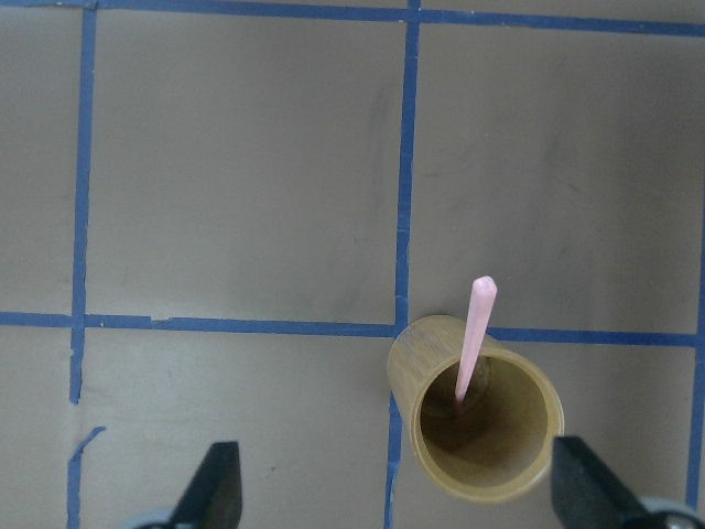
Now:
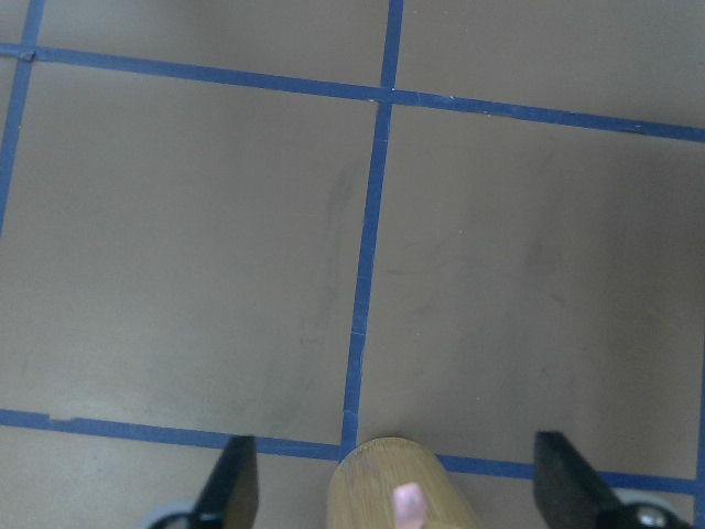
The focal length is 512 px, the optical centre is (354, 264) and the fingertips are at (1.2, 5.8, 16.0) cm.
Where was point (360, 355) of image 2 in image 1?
[406, 248]
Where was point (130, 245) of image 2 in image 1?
[202, 169]
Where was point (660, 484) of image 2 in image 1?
[666, 339]
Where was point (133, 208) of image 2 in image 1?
[201, 137]
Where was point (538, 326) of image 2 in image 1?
[557, 213]
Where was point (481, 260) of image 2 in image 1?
[506, 159]
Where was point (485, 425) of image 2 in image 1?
[515, 300]
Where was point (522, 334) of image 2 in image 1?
[544, 221]
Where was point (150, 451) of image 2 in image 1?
[238, 339]
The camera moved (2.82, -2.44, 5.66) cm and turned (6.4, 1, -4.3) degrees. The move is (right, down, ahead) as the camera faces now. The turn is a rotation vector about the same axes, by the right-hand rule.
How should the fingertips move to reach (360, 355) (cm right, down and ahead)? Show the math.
In image 1: (406, 248)
Lens distortion: small
Corrected for the turn = (406, 248) rotated by (-6.4, -1, 4.3) degrees = (396, 309)
Disparity in y = 309 - 355 = -46 px
Pixels from centre = 309 - 264 = 45 px
Depth = (focal length × move down - pixels from centre × move ahead) / disparity = (512 × (-2.44) - 45 × 5.66) / (-46) = (-1249.28 - 254.7) / (-46) = -1503.98 / (-46) = 32.7 cm
Right of the camera = (x - centre x) × depth / focal length = (360 - 354) × 32.7 / 512 = 0.4 cm
Down from the camera = (y - centre y) × depth / focal length = (355 - 264) × 32.7 / 512 = 5.8 cm
From the fingertips = (right, down, depth) - fingertips = (0.4, 5.8, 32.7) - (1.2, 5.8, 16.0) = (-0.8, 0.0, 16.7) cm
Is that point where the fingertips would close? no
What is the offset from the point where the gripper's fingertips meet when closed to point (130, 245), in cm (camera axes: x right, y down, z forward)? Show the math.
In image 1: (202, 169)
Lens distortion: small
Corrected for the turn = (202, 169) rotated by (-6.4, -1, 4.3) degrees = (200, 216)
Disparity in x = 200 - 130 = 70 px
Pixels from centre = 200 - 354 = -154 px
Depth = (focal length × move right - pixels from centre × move ahead) / disparity = (512 × 2.82 - (-154) × 5.66) / 70 = (1443.84 - (-871.64)) / 70 = 2315.48 / 70 = 33.1 cm
Right of the camera = (x - centre x) × depth / focal length = (130 - 354) × 33.1 / 512 = -14.5 cm
Down from the camera = (y - centre y) × depth / focal length = (245 - 264) × 33.1 / 512 = -1.2 cm
From the fingertips = (right, down, depth) - fingertips = (-14.5, -1.2, 33.1) - (1.2, 5.8, 16.0) = (-15.7, -7.0, 17.1) cm
Is that point where the fingertips would close? no
